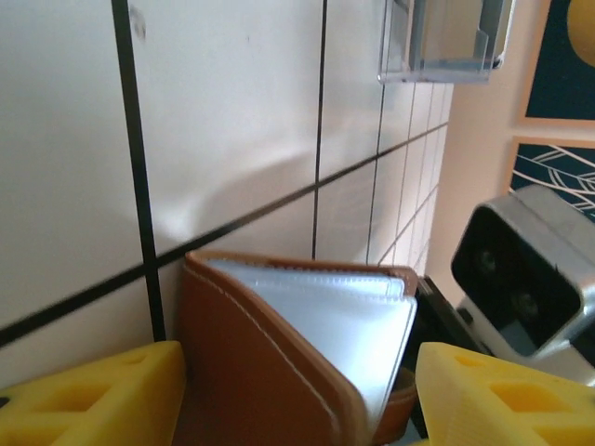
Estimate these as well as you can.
Q1. Please tell me the depth of the card holder at (x=270, y=371) as seen from the camera. Round it.
A1. about 8 cm

